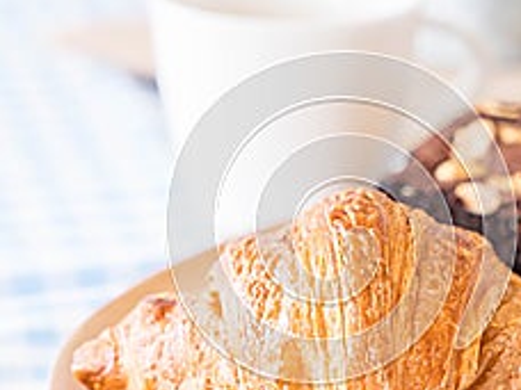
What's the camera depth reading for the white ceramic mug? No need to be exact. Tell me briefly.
The white ceramic mug sits about 784 mm away.
